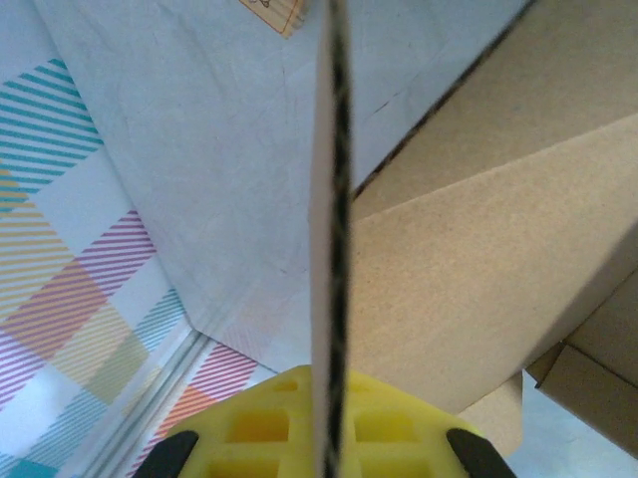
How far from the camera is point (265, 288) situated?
0.425 meters

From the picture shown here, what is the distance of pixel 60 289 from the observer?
39.5cm

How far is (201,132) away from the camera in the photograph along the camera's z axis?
28.5 cm

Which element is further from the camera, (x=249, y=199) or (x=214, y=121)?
(x=249, y=199)

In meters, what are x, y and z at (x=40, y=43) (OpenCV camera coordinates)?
(-0.202, -0.145, 0.286)

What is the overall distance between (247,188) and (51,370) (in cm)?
32.5

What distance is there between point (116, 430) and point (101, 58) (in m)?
0.551

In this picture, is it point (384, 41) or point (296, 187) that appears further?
point (296, 187)

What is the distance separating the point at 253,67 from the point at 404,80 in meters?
0.088

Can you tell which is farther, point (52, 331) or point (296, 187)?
point (52, 331)

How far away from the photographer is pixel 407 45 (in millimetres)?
175

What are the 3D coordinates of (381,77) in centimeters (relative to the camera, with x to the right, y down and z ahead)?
(3.3, -8.0, 19.1)

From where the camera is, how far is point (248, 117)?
25.2 centimetres

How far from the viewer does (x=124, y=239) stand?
0.448 metres

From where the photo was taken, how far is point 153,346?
23.54 inches

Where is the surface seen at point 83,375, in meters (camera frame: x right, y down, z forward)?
(-0.285, 0.167, 0.478)

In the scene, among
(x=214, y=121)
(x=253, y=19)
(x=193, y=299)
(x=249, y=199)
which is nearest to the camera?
(x=253, y=19)

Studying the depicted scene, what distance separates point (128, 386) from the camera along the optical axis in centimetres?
57.9

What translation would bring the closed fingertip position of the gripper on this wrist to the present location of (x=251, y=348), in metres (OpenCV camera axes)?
(-0.098, 0.131, 0.509)

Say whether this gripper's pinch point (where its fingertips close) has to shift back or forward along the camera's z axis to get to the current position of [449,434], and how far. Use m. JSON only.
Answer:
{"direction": "back", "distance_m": 0.031}

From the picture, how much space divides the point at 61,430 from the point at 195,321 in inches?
8.74

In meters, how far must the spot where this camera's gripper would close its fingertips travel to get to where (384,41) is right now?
0.155

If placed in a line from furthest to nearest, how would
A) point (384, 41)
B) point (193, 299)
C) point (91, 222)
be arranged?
point (193, 299)
point (91, 222)
point (384, 41)

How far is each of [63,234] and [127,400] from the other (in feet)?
1.101

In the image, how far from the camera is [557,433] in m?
0.361

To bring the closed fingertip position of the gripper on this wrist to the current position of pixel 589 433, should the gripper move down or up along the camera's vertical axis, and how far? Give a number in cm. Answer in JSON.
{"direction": "down", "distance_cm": 13.2}

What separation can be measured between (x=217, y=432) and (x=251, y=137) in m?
0.226
